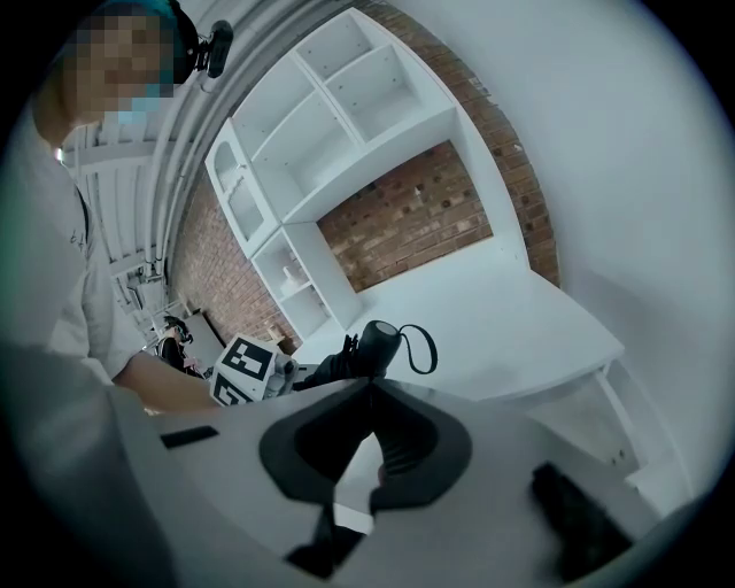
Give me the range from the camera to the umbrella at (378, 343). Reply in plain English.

I'd say 161 millimetres.

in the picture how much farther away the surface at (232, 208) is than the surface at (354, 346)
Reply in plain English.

The surface at (232, 208) sits 495 millimetres further back.

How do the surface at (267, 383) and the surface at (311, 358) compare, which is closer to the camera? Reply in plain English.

Looks like the surface at (267, 383).

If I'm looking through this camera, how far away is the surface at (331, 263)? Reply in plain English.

Its depth is about 827 millimetres.

